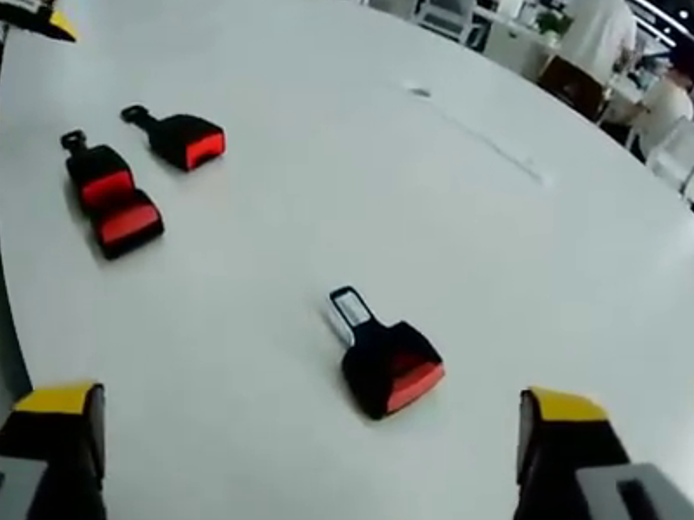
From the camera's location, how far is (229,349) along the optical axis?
21.2 centimetres

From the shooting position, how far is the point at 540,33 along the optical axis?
2.35 m

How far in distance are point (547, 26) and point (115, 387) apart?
3.42m

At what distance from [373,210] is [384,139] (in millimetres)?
137

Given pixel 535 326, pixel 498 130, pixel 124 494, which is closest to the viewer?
pixel 124 494

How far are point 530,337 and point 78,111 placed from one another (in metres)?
0.54

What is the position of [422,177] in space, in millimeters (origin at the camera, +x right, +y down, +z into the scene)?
(83, -87, 384)

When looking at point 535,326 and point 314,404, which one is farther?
point 535,326

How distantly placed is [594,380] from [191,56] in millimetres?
687

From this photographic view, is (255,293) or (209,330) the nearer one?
(209,330)

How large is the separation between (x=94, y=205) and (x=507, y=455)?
13.70 inches

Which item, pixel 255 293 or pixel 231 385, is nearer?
pixel 231 385

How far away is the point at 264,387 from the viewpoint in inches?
7.99

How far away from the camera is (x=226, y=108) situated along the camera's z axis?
0.40 m

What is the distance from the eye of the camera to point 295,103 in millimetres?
438

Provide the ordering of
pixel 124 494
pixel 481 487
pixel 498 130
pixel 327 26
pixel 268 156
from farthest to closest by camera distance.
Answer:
pixel 327 26, pixel 498 130, pixel 268 156, pixel 481 487, pixel 124 494

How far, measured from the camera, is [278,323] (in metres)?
0.23

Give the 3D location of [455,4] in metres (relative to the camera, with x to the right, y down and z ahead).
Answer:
(0.995, -2.087, 2.439)

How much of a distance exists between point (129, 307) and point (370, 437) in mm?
172

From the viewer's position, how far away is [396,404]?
200 mm

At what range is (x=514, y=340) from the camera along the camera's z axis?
26.9 cm

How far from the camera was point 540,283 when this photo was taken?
1.051ft

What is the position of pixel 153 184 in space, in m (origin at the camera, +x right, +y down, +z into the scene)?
(-0.169, -0.065, 0.286)
